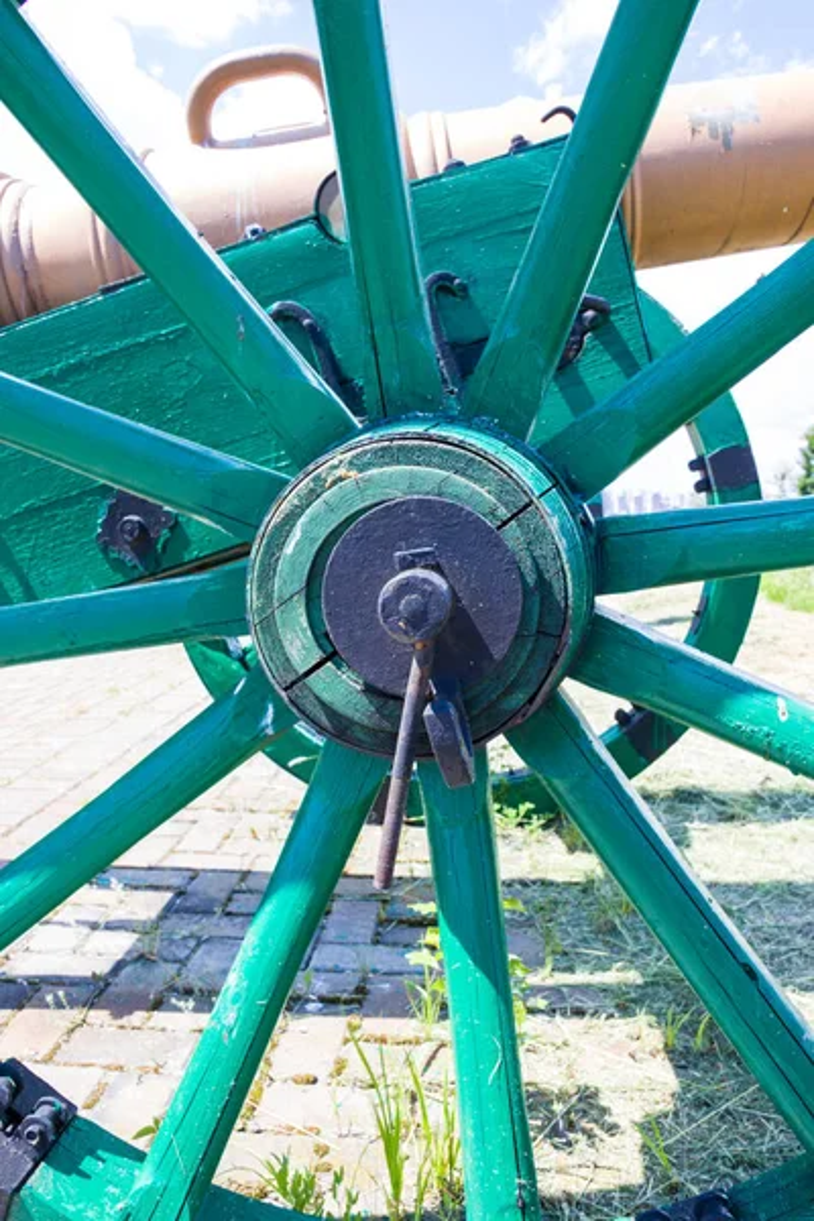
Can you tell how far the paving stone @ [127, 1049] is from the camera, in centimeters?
244.3 centimeters
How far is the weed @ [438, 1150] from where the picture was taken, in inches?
81.1 inches
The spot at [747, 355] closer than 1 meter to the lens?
Nope
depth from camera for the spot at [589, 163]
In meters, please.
1.753 meters
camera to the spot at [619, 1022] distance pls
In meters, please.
2.449 meters
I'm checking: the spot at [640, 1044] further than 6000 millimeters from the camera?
Nope
